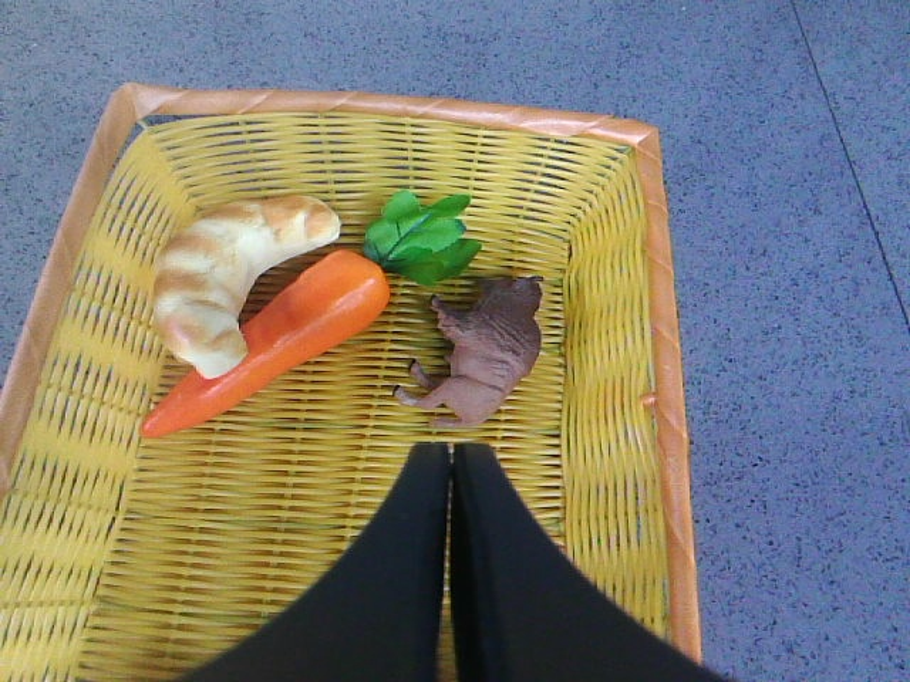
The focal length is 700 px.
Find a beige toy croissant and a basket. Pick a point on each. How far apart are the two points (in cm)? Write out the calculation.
Beige toy croissant: pixel (209, 266), depth ~ 33.9 cm
Basket: pixel (150, 553), depth ~ 33.4 cm
Gap across the image ~ 13.9 cm
Depth gap = 33.9 - 33.4 = 0.5 cm
Distance = sqrt(gap across the image**2 + depth gap**2) = sqrt(13.9**2 + 0.5**2) = 13.9 cm
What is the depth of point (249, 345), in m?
0.34
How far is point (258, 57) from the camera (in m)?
0.46
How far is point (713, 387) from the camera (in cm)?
39.0
